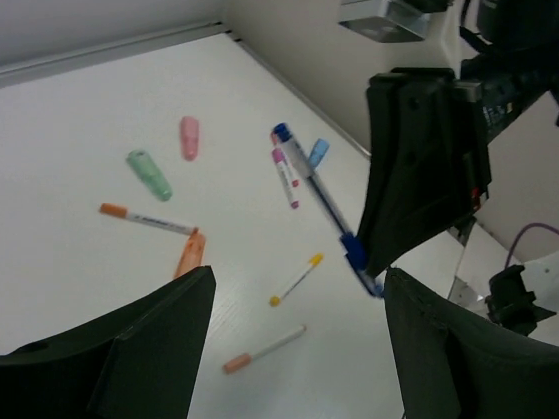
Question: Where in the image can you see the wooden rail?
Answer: not in frame

Question: Looking at this photo, what's the depth of the yellow-ended pen? In m, please. Roughly is fine. Number only.
Answer: 0.57

Question: How far must the arm move sideways so the gripper is aligned with the orange marker at (192, 254)? In m, please. Roughly is fine. Number only. Positive means right.
Answer: -0.15

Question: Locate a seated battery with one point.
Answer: not found

Question: How far laterally do the gripper fingers have to travel to be aligned with the orange-capped white pen at (237, 363)? In m, please. Roughly is fine. Number only. Use signs: + is right.
Answer: -0.08

